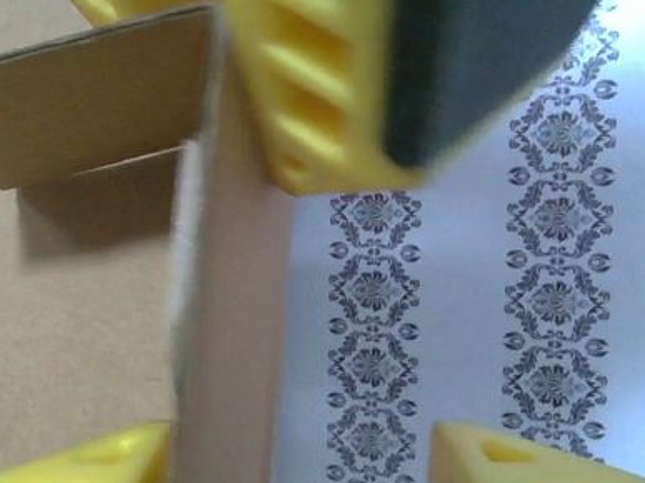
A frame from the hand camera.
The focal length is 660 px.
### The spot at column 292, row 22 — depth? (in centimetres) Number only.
6.1

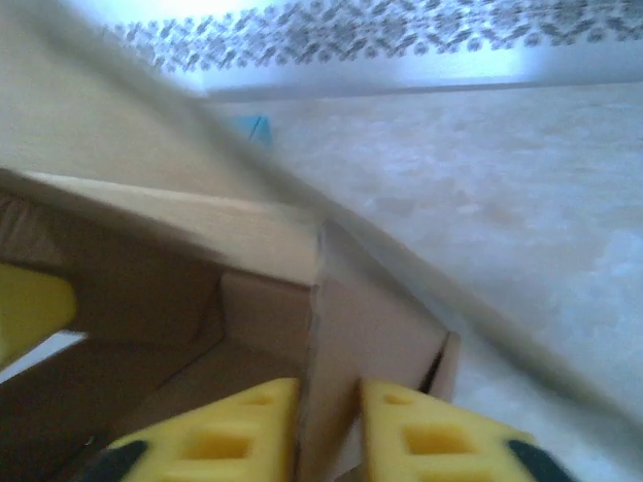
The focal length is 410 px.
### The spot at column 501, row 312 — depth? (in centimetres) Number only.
24.5

